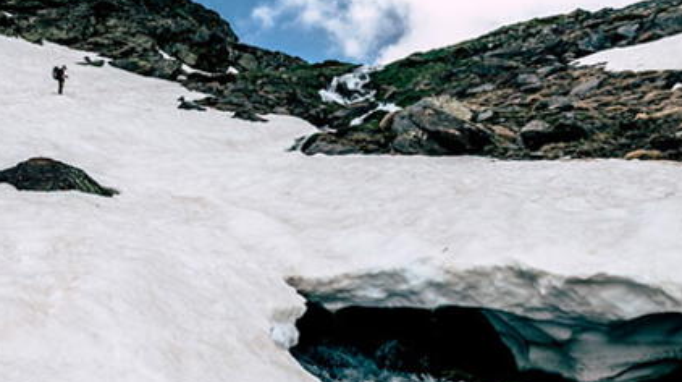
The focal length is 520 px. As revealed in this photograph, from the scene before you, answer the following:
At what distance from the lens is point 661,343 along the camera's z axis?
8260mm

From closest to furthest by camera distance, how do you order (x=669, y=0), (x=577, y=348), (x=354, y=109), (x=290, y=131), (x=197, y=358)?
(x=197, y=358) < (x=577, y=348) < (x=290, y=131) < (x=354, y=109) < (x=669, y=0)

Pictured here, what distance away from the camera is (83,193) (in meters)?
11.3

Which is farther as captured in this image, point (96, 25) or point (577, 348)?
point (96, 25)

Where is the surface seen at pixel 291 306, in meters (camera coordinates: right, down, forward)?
(-0.82, 1.87, 8.36)

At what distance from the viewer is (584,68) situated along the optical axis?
34901mm

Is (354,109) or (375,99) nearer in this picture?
(354,109)

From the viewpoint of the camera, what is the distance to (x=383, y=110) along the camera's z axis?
33101 millimetres

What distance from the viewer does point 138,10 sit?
54.8 metres

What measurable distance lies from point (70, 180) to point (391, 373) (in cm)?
822

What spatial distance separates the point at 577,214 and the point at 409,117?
41.5ft

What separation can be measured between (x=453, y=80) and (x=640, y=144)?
86.1 ft

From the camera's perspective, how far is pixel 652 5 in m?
54.4

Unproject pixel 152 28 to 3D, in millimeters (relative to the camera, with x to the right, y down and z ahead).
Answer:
(-18189, -15682, 47926)

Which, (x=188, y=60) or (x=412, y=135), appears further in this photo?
(x=188, y=60)

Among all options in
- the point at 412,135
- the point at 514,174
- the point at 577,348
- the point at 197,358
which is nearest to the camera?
the point at 197,358

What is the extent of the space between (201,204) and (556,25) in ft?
170

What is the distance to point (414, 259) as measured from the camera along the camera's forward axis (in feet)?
29.3

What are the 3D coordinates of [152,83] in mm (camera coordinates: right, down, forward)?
(-12965, -7396, 34172)

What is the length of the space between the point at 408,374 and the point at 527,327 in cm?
212

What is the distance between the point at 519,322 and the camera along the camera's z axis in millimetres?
9099

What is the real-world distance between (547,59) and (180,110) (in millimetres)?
28334

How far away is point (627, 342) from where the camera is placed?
847cm
